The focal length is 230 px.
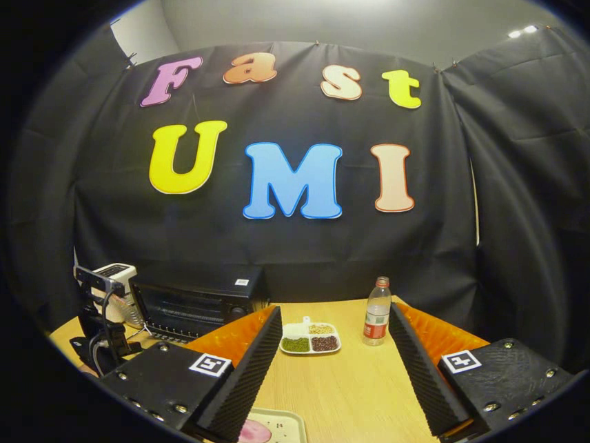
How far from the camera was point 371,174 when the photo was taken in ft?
2.23

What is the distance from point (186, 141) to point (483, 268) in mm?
1267

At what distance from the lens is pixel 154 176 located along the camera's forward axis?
0.65 metres

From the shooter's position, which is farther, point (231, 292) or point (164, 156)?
point (164, 156)

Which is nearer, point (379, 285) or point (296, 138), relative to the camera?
point (379, 285)

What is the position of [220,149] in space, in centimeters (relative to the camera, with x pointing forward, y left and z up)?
(65.5, 24.8, 25.9)

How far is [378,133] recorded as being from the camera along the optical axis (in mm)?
673

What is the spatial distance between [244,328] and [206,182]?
25.13 inches

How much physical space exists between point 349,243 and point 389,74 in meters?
0.80

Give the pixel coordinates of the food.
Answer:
(252, 432)

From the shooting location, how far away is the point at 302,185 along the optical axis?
0.67 meters

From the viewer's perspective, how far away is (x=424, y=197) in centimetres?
69.3

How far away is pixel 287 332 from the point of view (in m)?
0.52

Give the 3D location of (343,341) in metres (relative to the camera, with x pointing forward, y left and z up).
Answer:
(0.504, -0.116, -0.370)

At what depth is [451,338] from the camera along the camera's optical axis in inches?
2.91

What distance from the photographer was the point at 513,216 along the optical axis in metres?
0.50

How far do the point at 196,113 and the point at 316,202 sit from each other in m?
0.57
